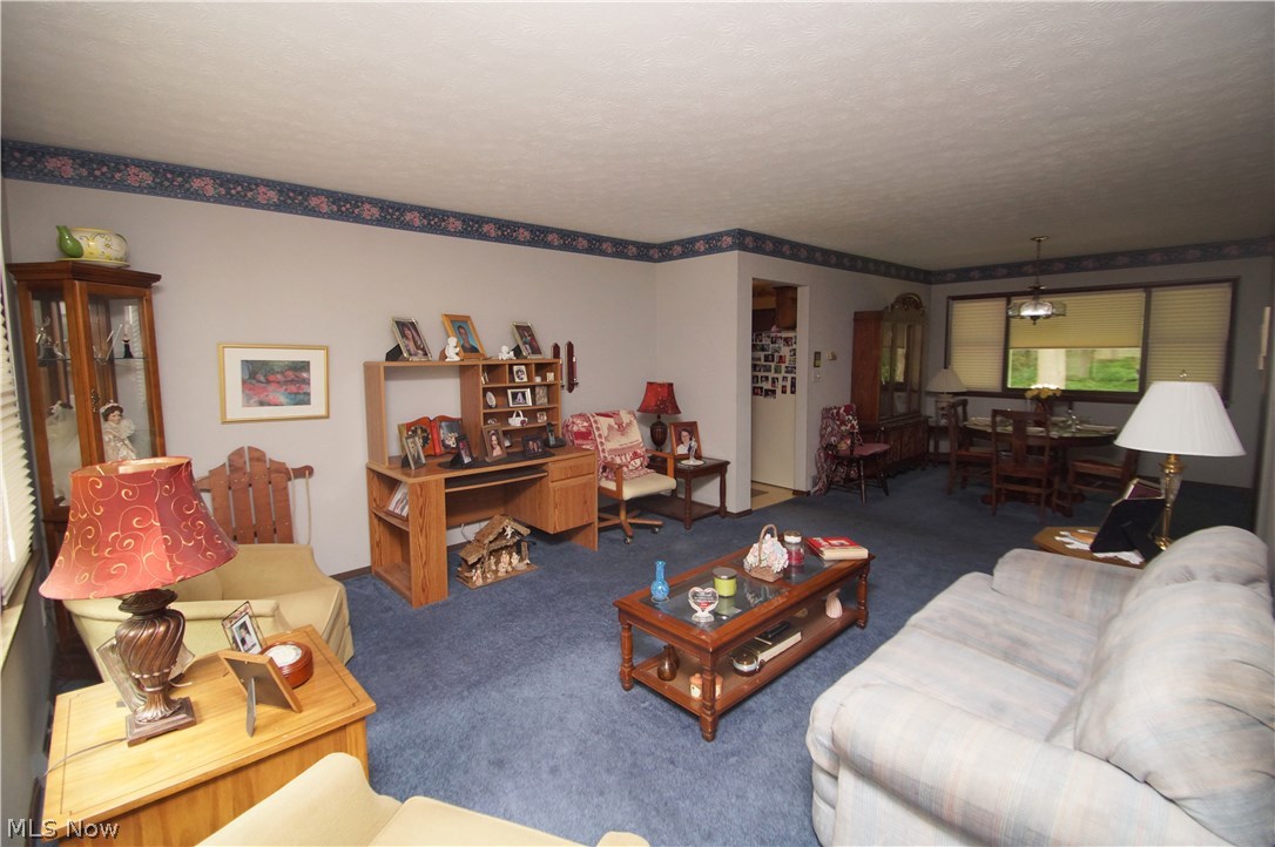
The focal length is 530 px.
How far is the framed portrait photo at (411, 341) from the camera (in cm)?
348.8
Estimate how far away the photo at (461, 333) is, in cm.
375.4
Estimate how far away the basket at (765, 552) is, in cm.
254.6
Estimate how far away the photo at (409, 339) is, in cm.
348.8
